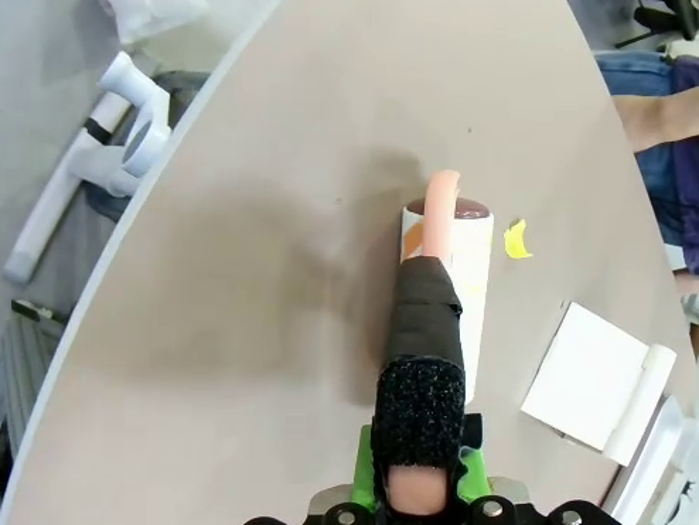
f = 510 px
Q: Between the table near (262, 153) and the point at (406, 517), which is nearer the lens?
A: the point at (406, 517)
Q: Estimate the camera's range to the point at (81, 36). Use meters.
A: approx. 0.799 meters
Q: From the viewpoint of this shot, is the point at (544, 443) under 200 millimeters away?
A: no
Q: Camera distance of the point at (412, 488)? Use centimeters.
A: approx. 10.9 centimeters
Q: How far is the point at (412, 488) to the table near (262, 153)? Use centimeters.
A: approx. 15.2 centimeters
